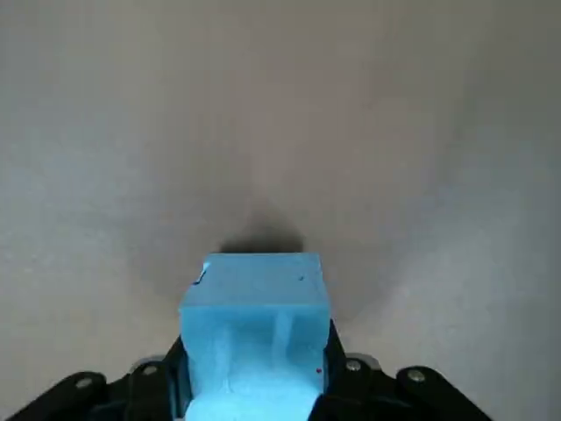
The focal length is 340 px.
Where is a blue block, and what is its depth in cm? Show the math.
Pixel: (256, 316)
Endpoints: (181, 337), (327, 337)
Size in pixels = 327 - 181 = 146 px
Actual size ~ 5.4 cm
Distance = focal length * actual size / size in pixels = 340 * 5.4 / 146 = 12.6 cm
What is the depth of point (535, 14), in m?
0.17
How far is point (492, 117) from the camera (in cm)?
18.0
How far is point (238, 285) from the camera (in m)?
0.14
